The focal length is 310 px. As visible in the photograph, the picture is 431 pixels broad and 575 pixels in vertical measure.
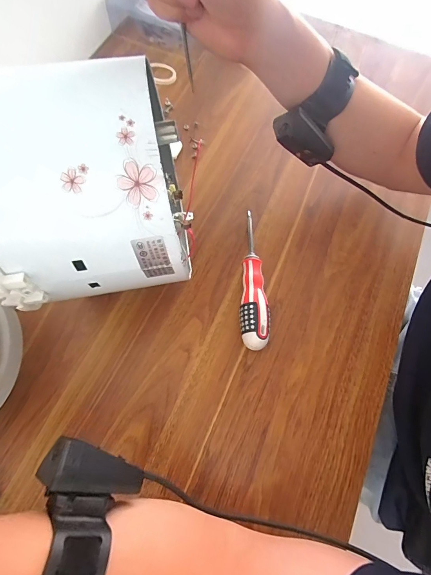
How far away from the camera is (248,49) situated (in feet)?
0.89

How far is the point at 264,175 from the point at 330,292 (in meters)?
0.20

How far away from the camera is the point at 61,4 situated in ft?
1.64

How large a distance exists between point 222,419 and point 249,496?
0.08m

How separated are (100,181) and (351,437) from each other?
0.35 m

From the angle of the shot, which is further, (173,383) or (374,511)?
(374,511)

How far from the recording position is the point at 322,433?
340 millimetres

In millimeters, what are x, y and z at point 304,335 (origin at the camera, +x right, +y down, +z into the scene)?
(113, 60, 378)

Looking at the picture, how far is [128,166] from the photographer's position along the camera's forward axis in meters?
0.23

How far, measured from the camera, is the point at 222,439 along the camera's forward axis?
346 millimetres

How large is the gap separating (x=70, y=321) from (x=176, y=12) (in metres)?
0.34

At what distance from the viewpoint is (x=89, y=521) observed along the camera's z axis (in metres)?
0.23

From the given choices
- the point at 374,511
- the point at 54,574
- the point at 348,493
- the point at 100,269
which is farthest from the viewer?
the point at 374,511

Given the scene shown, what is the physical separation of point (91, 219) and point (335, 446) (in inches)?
13.10

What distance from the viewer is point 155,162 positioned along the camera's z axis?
233 millimetres

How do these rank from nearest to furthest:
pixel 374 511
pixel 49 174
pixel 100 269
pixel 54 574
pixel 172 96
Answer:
1. pixel 54 574
2. pixel 49 174
3. pixel 100 269
4. pixel 374 511
5. pixel 172 96

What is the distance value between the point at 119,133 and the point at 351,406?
13.98 inches

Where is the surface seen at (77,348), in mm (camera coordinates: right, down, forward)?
(-160, 74, 400)

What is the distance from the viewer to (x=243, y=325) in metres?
0.36

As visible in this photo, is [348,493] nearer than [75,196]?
No

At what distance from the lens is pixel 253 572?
0.726 feet

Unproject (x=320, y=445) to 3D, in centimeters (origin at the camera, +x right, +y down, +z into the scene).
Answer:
(12.0, 17.6, 33.7)

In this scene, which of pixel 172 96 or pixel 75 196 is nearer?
pixel 75 196
